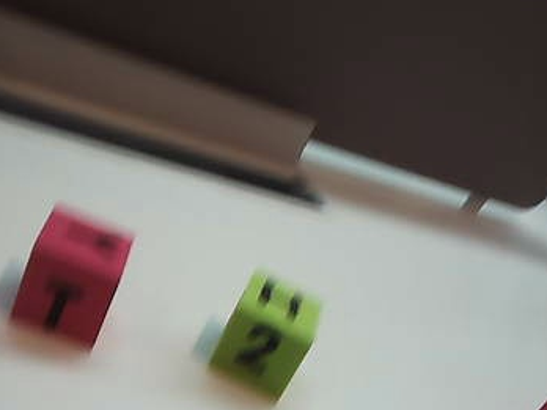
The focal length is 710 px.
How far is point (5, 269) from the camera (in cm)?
43.8
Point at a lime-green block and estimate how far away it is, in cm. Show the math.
Position in the image: (269, 333)
Opposite edges: (245, 382), (292, 287)
Size in pixels = √((292 − 245)² + (382 − 287)²) = 106 px
True size ≈ 6.9 cm
Distance = focal length × true size ÷ size in pixels = 710 × 6.9 ÷ 106 = 46.2 cm
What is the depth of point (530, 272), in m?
0.875
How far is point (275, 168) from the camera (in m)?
0.792
